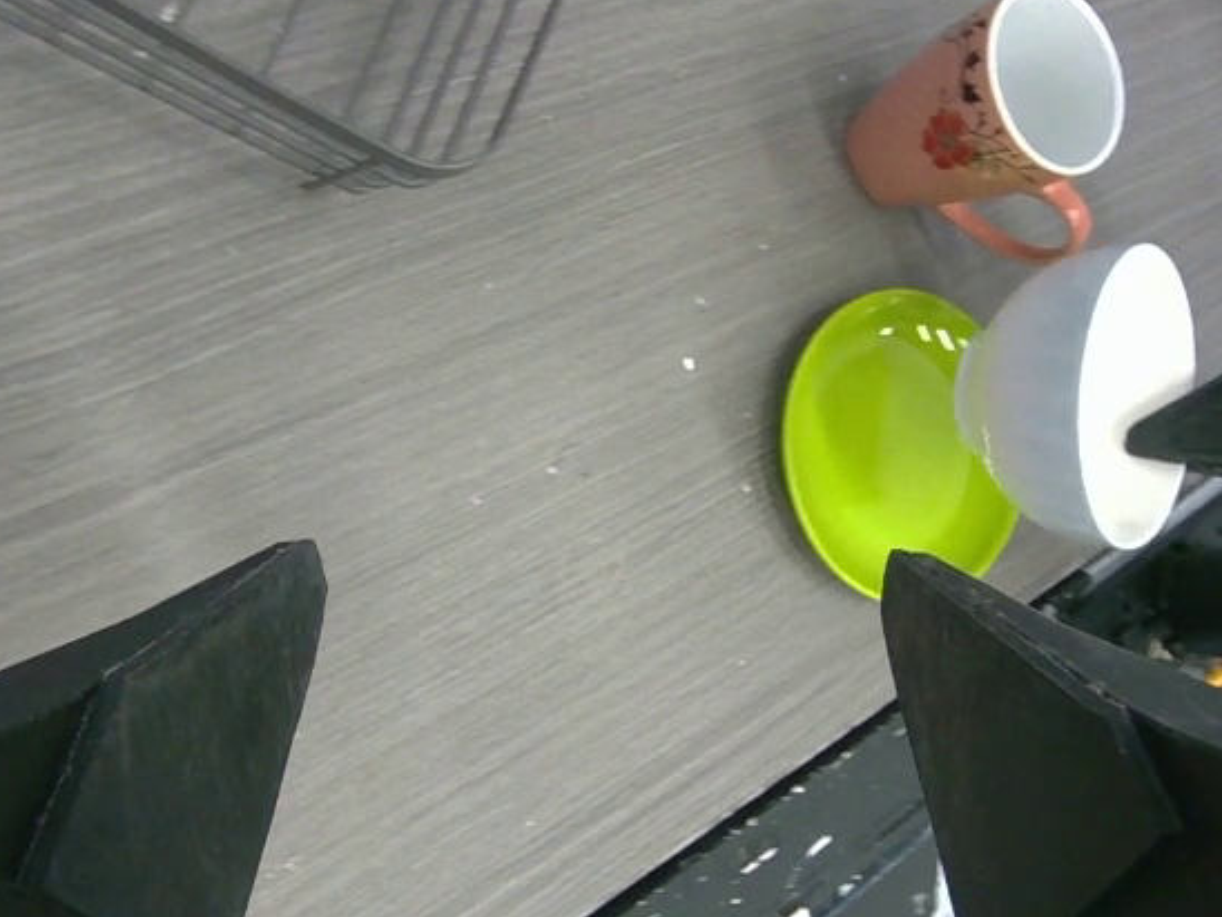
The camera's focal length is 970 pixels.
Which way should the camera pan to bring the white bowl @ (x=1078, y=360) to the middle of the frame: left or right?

right

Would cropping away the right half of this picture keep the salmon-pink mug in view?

no

